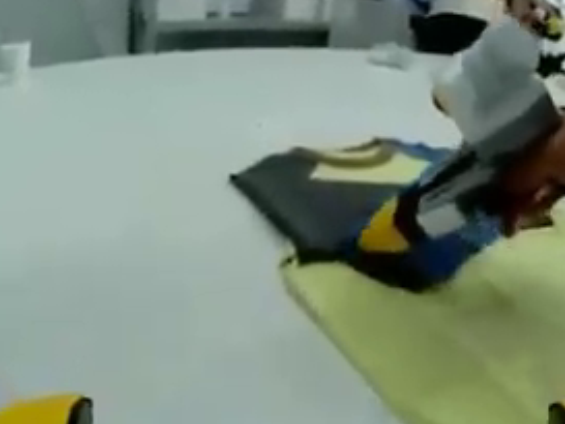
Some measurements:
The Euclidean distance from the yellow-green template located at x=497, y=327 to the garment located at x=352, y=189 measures 21.6 centimetres.
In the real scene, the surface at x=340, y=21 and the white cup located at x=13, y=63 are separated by 184.5 centimetres, point to point.
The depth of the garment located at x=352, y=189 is 45.2 centimetres.
